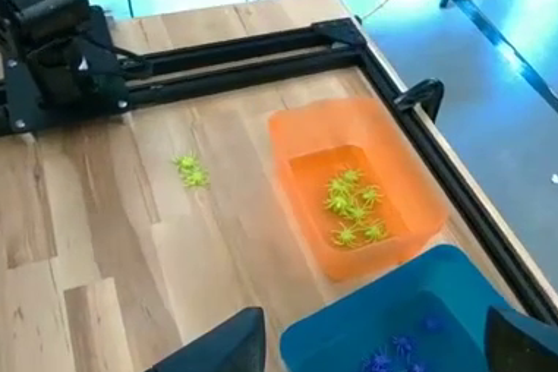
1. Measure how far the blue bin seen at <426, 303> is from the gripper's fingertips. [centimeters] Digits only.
36.4
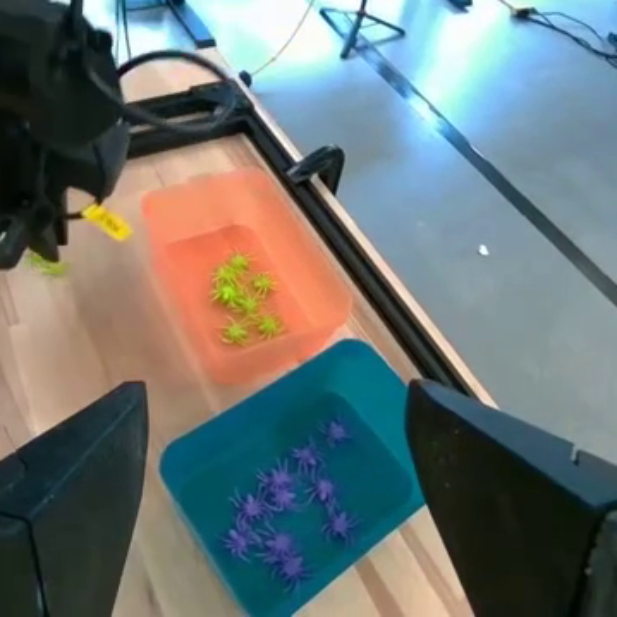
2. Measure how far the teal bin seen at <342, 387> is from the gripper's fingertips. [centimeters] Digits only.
36.8
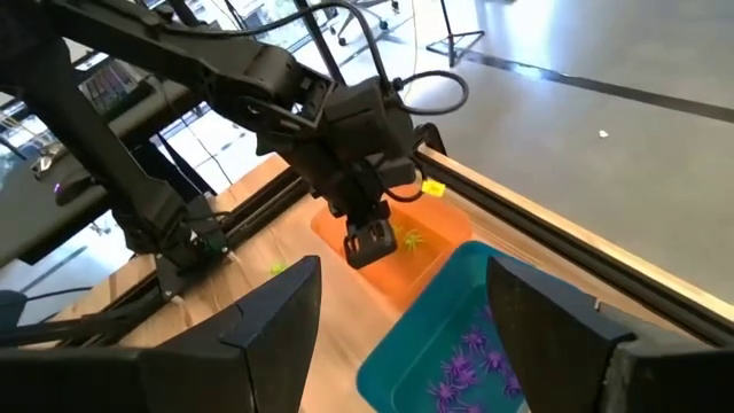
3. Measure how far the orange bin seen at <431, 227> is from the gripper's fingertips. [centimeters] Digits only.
39.3
